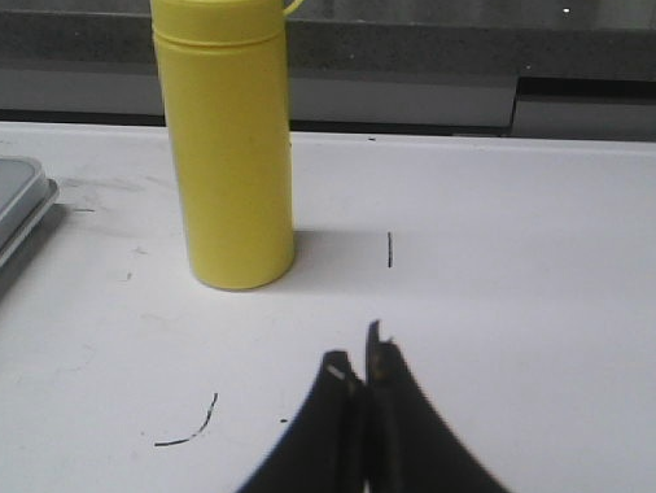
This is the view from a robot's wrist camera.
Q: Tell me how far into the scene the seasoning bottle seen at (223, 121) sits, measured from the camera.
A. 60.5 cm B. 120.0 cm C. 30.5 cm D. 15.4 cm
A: C.
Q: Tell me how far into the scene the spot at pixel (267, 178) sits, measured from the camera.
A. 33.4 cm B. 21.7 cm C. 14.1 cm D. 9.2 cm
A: A.
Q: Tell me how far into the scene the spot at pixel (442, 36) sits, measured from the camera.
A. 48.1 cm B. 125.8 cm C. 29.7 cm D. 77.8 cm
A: A.
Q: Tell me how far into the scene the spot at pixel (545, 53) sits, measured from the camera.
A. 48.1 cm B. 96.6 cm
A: A.
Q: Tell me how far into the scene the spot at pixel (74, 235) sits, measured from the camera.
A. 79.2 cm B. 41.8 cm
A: B.
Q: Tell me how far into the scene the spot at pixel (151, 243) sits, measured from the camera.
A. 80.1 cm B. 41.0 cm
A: B.
